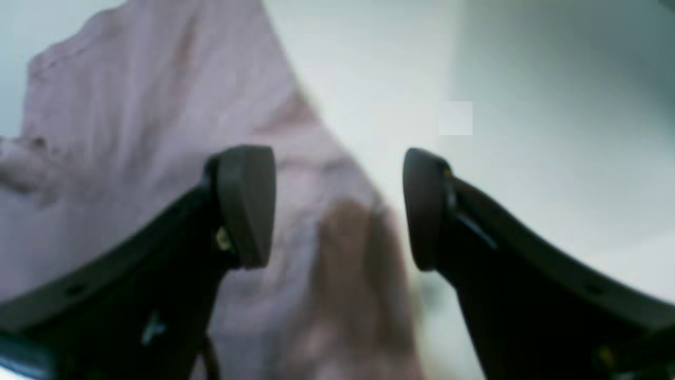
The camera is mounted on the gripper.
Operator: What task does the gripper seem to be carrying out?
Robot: Handling or folding a cloth
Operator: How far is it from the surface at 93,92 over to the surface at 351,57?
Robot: Approximately 16.0 centimeters.
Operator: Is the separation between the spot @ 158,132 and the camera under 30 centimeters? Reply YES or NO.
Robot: YES.
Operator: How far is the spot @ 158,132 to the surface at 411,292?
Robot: Approximately 16.5 centimeters.
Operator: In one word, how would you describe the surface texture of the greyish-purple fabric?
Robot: Wrinkled
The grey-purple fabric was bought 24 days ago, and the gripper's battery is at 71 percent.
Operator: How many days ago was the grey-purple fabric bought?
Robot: The grey-purple fabric was bought 24 days ago.
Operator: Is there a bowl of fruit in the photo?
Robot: No, there isn't one.
